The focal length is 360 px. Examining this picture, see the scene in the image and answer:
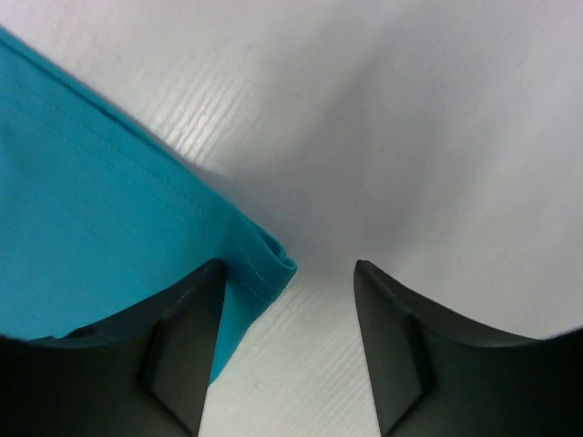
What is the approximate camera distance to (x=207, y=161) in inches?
5.63

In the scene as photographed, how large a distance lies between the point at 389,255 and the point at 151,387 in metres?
0.11

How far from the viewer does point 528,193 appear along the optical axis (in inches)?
6.07

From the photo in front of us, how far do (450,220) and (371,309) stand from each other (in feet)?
0.22

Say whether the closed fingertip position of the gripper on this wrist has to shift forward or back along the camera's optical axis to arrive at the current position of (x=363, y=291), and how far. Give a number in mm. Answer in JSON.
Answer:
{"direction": "back", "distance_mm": 25}

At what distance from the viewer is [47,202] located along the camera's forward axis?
0.467ft

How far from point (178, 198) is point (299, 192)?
0.160 ft

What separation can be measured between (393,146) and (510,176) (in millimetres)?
54

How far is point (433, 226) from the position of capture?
6.15 inches

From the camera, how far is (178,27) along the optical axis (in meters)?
0.13

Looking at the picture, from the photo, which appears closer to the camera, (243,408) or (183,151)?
(183,151)

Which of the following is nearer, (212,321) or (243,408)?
(212,321)

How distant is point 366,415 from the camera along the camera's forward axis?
0.614 feet

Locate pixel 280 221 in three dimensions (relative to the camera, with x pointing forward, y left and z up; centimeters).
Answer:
(15.2, 0.4, -0.2)

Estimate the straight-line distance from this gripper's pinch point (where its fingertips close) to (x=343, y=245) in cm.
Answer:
2.8

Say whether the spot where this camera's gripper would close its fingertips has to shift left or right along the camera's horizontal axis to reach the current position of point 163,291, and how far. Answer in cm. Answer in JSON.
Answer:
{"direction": "left", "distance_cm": 3.4}

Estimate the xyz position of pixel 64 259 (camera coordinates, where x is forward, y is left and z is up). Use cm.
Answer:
(15.0, 9.5, -1.8)

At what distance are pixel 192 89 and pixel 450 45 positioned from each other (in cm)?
9.9

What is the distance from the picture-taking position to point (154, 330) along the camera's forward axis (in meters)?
0.08

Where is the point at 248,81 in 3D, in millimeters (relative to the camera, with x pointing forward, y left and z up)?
(135, 16, 51)

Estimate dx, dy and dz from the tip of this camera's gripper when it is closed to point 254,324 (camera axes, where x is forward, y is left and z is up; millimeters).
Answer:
(18, 13, -31)

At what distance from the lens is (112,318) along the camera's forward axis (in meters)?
0.09

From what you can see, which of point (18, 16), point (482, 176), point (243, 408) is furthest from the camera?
point (243, 408)

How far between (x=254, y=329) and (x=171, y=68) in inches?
4.58

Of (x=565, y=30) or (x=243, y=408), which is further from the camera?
(x=243, y=408)

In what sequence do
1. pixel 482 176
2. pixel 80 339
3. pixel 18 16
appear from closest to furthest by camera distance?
pixel 80 339, pixel 18 16, pixel 482 176

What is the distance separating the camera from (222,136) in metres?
0.14
